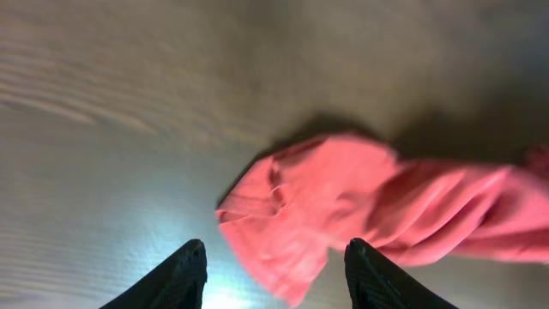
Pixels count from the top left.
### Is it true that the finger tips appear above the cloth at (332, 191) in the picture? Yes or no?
no

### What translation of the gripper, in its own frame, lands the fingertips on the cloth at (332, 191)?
64 millimeters right; 105 millimeters down; 196 millimeters forward

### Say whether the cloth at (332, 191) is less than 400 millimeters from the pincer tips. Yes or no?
yes

